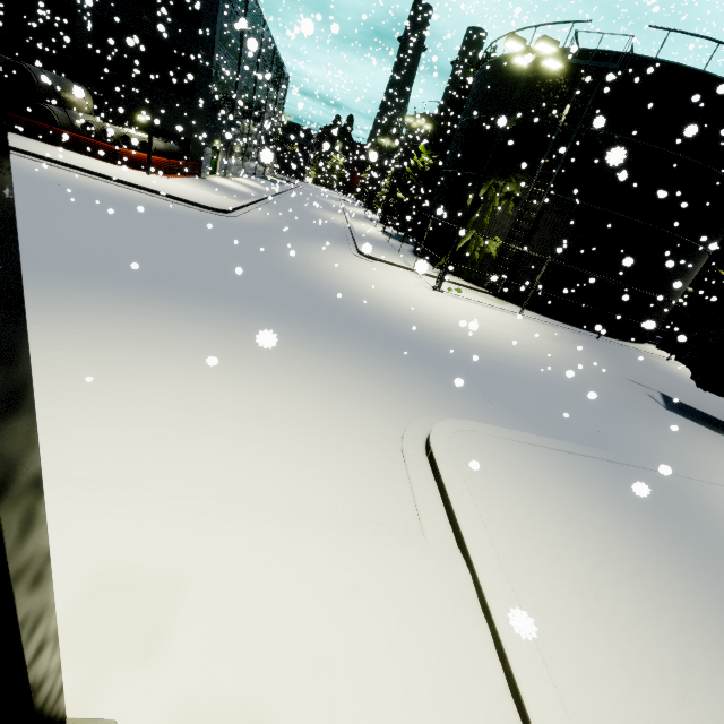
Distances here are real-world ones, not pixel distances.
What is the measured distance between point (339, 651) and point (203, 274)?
987 cm

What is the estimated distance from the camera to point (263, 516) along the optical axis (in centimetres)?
398

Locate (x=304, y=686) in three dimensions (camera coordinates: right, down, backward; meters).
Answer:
(-0.44, 2.47, -2.76)

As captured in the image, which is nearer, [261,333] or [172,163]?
[261,333]

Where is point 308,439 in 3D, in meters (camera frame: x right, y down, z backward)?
(-0.81, 1.16, -5.44)

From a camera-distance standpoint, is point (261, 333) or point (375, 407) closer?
point (261, 333)

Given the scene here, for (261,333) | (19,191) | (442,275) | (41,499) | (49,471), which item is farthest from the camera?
(442,275)

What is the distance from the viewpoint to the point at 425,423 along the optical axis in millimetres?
6730

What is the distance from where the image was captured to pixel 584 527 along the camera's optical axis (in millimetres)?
5176

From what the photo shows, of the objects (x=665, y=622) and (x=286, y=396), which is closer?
(x=665, y=622)

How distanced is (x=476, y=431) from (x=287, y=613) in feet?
14.8

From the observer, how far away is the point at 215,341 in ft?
23.7

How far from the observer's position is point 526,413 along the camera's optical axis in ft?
28.6

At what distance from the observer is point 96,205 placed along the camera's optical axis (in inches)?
527

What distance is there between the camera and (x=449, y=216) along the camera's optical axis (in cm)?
2388

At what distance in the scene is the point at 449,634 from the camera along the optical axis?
11.2 feet

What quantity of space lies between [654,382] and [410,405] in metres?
14.1

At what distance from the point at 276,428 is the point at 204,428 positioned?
100 centimetres

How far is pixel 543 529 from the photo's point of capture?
4.87m

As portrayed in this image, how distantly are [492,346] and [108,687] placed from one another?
12.5 m

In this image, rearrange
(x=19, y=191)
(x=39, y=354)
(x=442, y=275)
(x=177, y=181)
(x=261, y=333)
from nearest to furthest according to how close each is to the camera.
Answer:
(x=261, y=333), (x=39, y=354), (x=19, y=191), (x=442, y=275), (x=177, y=181)

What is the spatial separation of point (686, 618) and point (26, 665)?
243 inches

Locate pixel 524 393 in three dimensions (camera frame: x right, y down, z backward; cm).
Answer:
(440, 84, -982)
